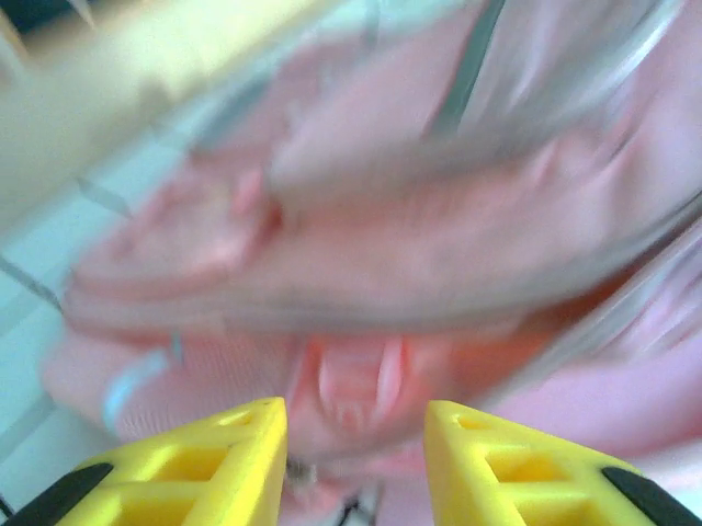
Can you tell me whether the spot at 248,449 or the spot at 421,509 is closer to the camera?
[A] the spot at 421,509
[B] the spot at 248,449
[B]
Can you tell me whether the spot at 123,191 or the spot at 465,418 is closer to the camera?
[A] the spot at 123,191
[B] the spot at 465,418
[B]
Can you tell me whether the spot at 24,218 or the spot at 263,430 is closer to the camera?
[A] the spot at 24,218
[B] the spot at 263,430
[B]
Estimate the camera's range to the spot at 27,59.
[A] 41 centimetres
[B] 68 centimetres
[C] 113 centimetres
[D] 24 centimetres
[A]
how far apart the spot at 263,430 and the spot at 123,191
[A] 82 centimetres
[B] 41 centimetres
[B]
